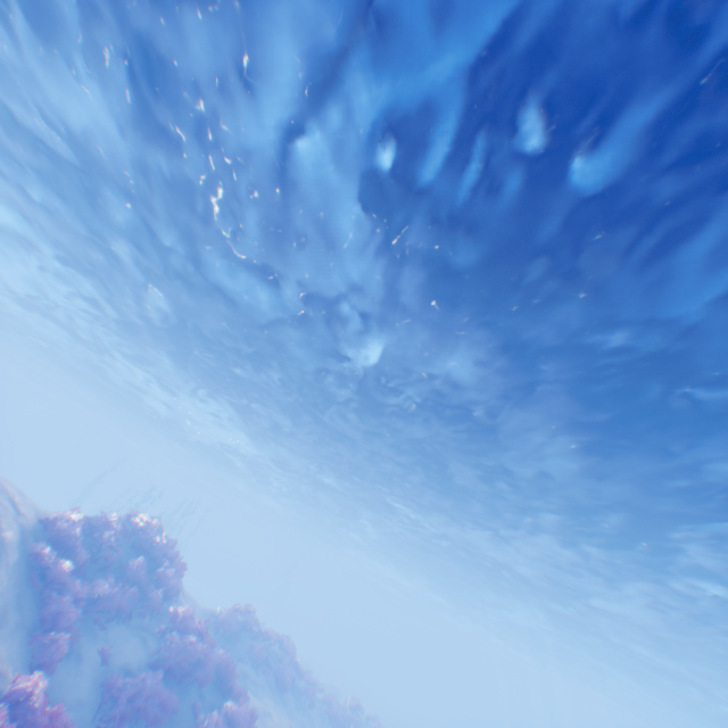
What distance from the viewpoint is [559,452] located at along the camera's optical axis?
13.6 metres

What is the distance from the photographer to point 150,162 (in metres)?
11.5

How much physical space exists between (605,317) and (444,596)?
48258 mm

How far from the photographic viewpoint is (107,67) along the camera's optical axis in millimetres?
9625

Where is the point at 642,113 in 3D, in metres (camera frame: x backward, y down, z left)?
(-5.95, -4.10, -4.55)

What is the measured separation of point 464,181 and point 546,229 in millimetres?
2063

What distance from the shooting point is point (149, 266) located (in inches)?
645

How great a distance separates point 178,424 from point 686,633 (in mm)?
42818

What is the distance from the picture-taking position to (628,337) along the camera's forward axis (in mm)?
8984

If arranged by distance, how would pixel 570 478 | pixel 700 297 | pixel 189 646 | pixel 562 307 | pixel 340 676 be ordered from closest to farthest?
pixel 700 297 → pixel 562 307 → pixel 189 646 → pixel 570 478 → pixel 340 676

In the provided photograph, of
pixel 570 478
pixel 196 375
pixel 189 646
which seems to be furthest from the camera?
pixel 196 375

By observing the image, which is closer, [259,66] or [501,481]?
[259,66]

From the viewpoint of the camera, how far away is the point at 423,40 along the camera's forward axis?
21.1 feet

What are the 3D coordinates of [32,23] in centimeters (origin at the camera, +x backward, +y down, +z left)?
(-960, -899, 875)

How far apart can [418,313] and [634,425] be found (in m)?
7.40

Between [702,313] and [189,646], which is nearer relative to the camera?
[702,313]

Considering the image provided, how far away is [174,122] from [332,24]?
561 cm

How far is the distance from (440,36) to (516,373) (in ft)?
28.5

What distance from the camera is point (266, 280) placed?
13477 millimetres

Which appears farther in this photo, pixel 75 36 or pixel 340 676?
pixel 340 676

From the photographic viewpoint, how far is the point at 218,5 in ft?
24.3

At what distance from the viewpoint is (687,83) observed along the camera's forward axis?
5500 mm

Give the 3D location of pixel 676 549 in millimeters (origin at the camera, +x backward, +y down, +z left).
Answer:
(-15172, 7752, -13015)
